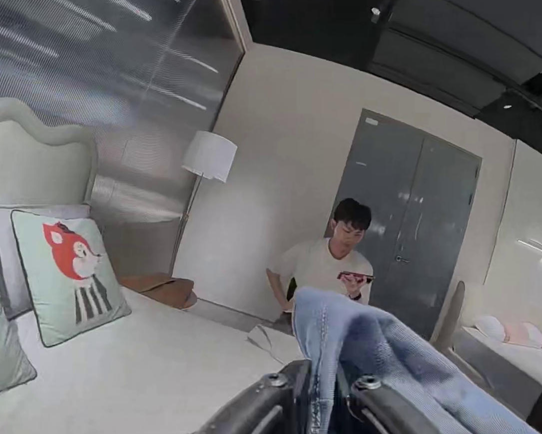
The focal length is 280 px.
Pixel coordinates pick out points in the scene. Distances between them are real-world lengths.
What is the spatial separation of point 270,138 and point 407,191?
4.809ft

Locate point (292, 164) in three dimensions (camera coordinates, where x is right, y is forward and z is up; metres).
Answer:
(0.198, 2.723, 0.506)

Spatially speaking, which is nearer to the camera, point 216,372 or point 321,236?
point 216,372

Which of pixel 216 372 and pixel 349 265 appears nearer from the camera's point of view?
pixel 216 372

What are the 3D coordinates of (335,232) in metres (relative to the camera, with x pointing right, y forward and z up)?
(0.337, 1.463, -0.081)

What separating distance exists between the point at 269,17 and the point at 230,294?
122.12 inches

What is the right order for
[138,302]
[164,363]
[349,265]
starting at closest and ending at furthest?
1. [164,363]
2. [138,302]
3. [349,265]

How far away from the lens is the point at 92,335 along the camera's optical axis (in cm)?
75.9

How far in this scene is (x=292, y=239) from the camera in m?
2.691

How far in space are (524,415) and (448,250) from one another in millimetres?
1831

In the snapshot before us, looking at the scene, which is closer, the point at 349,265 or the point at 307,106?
the point at 349,265

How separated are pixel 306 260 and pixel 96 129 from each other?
1.349 metres

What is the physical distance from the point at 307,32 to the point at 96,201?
2717 mm

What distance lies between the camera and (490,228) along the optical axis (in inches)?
97.10

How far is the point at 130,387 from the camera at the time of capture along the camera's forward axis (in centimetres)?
59.6

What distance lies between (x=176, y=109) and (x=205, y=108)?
519mm

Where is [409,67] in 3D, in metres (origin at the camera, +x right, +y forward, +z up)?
(1.270, 2.317, 1.505)

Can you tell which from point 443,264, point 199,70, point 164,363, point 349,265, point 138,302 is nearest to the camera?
point 164,363

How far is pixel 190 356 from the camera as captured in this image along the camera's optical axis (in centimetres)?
84.2

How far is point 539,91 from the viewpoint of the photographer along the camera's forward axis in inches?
85.74

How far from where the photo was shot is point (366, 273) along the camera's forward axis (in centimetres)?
147.0

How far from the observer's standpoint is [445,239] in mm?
2540

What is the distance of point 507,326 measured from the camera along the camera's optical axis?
190.4cm
